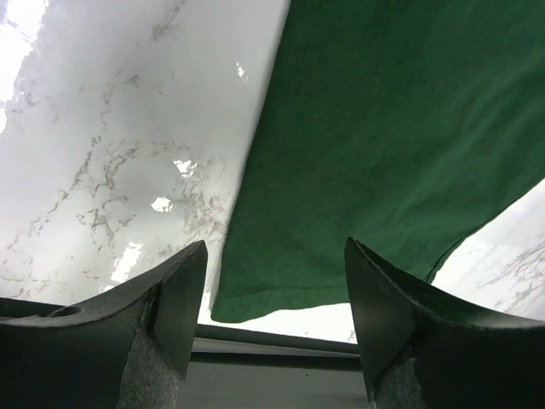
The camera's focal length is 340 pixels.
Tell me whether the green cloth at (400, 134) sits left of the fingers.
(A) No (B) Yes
(A) No
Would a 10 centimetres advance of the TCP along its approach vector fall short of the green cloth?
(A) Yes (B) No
(B) No
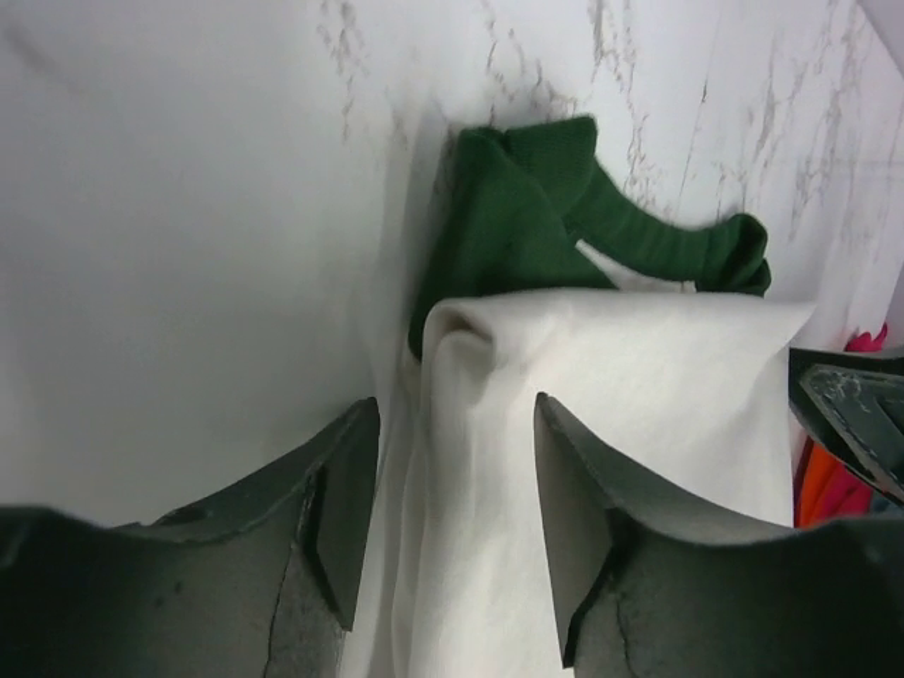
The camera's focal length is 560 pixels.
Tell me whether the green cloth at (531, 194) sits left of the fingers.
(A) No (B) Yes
(A) No
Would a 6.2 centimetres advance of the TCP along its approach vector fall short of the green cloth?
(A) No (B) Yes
(A) No
